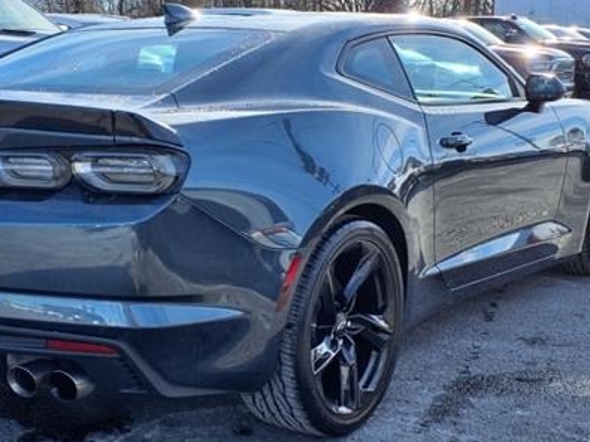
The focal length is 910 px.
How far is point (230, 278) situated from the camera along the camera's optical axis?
8.54 feet

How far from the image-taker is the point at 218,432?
3.21 m

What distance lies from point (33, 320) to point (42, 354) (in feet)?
0.34

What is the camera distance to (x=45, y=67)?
3.43m

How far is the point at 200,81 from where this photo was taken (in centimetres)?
296

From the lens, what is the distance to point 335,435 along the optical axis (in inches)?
122

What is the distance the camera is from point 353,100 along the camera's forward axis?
129 inches

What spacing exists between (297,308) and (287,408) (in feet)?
1.18

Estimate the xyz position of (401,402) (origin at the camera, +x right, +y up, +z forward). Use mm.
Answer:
(402, -691, 3496)

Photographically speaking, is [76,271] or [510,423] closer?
[76,271]

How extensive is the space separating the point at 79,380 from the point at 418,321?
1595 millimetres

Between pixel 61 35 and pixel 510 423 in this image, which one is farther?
pixel 61 35

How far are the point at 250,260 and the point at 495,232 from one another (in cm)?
183

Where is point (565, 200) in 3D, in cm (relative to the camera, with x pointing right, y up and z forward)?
(138, 10, 479)

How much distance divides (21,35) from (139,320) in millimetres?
8130

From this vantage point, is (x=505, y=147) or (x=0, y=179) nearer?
(x=0, y=179)

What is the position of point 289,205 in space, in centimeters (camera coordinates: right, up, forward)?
(-2, 5, 277)

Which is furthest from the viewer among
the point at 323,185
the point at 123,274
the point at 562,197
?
the point at 562,197

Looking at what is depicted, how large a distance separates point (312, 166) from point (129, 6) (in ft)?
151

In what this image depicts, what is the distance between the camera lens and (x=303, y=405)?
9.62 ft

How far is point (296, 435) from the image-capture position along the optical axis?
10.4ft

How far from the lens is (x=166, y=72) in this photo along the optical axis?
10.1ft

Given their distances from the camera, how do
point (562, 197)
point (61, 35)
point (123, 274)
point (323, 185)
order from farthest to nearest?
1. point (562, 197)
2. point (61, 35)
3. point (323, 185)
4. point (123, 274)
